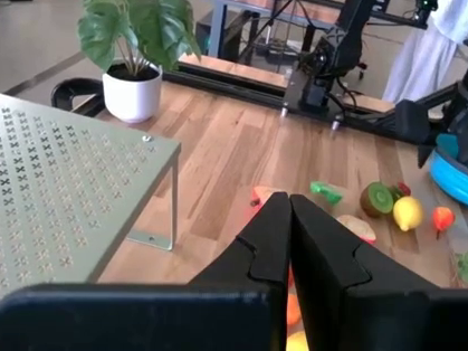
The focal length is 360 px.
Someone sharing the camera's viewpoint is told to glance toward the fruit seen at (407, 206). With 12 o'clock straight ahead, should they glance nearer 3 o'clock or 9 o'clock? 3 o'clock
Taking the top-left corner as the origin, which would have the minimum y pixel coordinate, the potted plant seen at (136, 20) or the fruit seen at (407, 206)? The potted plant
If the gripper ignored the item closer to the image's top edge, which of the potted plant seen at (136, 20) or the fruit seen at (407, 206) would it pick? The fruit
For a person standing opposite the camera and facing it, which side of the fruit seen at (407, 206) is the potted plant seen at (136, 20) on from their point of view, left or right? Right
